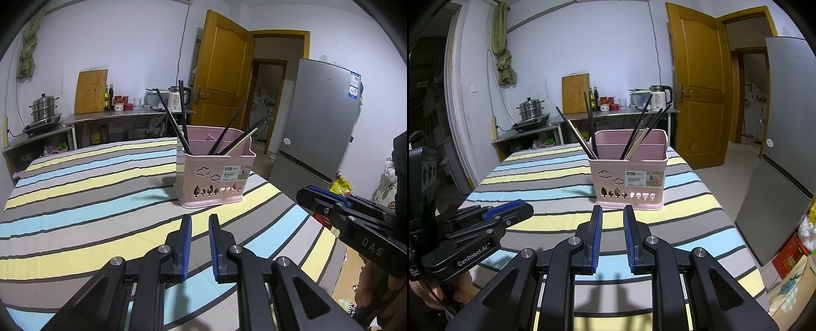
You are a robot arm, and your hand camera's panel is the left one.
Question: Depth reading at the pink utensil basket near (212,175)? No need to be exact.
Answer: I'd estimate 285 millimeters.

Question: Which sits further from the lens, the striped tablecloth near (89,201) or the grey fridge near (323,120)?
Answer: The grey fridge is more distant.

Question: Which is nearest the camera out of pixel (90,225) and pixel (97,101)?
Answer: Going with pixel (90,225).

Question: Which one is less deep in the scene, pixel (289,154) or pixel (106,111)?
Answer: Pixel (289,154), I think.

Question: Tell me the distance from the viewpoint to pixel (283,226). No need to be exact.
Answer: That's 280 millimeters.

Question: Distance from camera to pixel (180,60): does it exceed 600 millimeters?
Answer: Yes.

